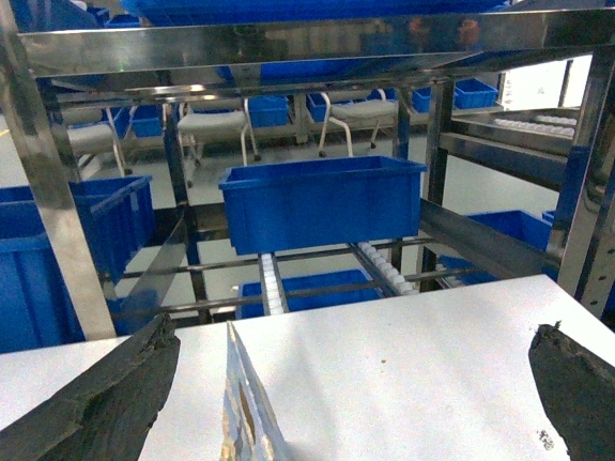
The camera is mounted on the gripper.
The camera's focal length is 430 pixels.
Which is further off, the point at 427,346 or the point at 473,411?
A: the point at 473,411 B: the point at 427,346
B: the point at 427,346

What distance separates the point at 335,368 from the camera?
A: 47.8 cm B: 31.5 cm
A: 47.8 cm

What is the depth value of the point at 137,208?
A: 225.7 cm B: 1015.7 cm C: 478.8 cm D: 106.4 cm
D: 106.4 cm

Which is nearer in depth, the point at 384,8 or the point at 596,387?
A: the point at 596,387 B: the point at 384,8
A: the point at 596,387

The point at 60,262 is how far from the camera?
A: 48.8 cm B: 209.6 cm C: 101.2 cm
A: 48.8 cm

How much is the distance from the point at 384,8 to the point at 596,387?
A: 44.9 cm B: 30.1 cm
A: 44.9 cm

